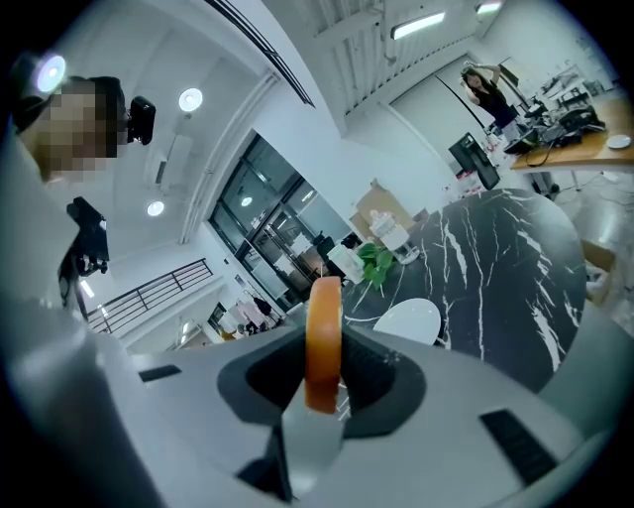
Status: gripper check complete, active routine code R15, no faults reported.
### I want the one farther from the camera, the surface at <268, 239> or the surface at <327, 272>. Use a full sentence.
Seen from the camera, of the surface at <268, 239> and the surface at <327, 272> the further one is the surface at <268, 239>.

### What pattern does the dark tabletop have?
It has white, marble-like veins running across it.

### Give me the depth of the point seen at <324, 338>. Answer in feet. Use a full sentence.
Looking through the camera, the point seen at <324, 338> is about 0.3 ft away.

### In this picture, how far from the camera is the plate seen at <408, 320> in feet? Use a full sentence.
Seen from the camera, the plate seen at <408, 320> lies at a depth of 0.9 ft.

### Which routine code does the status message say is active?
The active routine code is R15.

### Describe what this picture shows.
A wide-angle view from a gripper shows an orange object between its jaws, with a round table, two people and a bright, high-ceilinged room beyond.

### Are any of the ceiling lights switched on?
Yes, several are lit.

